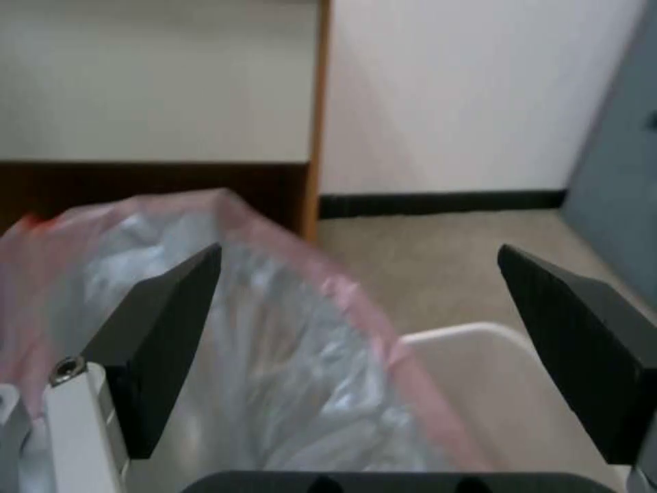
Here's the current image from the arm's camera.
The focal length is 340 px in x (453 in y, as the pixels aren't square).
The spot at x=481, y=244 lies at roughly 87.2 cm from the camera.
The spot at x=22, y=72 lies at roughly 29.5 cm from the camera.
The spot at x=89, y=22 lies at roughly 28.9 cm from the camera.
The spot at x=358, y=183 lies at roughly 83.0 cm from the camera.
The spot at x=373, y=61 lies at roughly 70.0 cm from the camera.
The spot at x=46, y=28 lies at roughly 28.5 cm from the camera.
